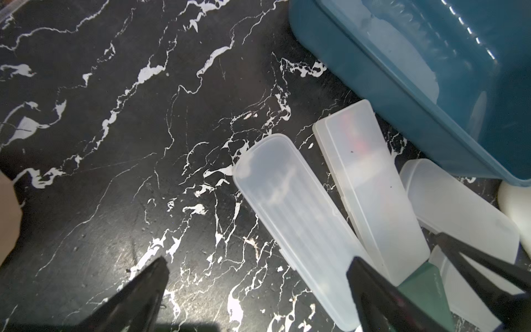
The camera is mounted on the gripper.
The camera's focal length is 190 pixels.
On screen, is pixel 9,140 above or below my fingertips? above
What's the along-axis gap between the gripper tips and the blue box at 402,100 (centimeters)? around 13.6 cm
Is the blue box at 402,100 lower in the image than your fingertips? no
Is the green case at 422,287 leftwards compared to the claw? no
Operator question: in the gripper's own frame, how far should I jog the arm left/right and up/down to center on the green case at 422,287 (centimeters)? right: 19.4 cm; down: 13.7 cm
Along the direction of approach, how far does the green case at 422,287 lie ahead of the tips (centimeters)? around 7.1 cm
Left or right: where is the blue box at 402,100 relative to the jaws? right
